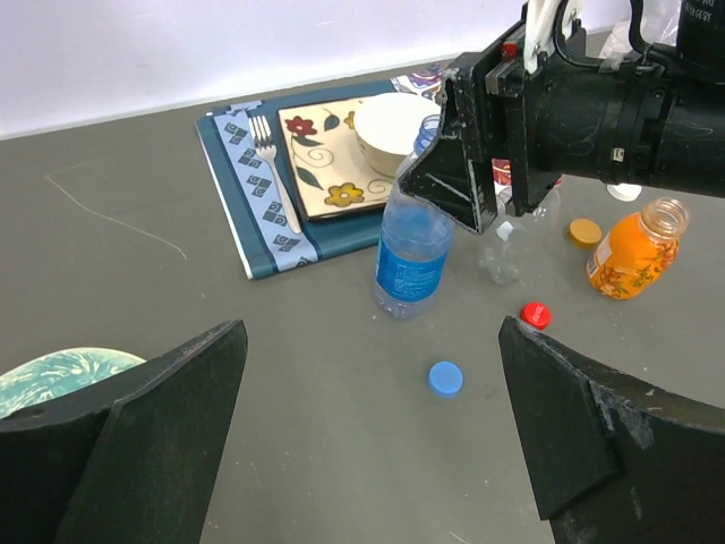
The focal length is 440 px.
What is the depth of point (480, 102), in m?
0.21
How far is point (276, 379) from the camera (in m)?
0.42
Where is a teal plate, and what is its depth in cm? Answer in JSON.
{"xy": [57, 374], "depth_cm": 39.2}
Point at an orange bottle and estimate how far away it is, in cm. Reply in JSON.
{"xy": [634, 249], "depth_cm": 43.3}
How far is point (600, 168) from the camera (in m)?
0.21
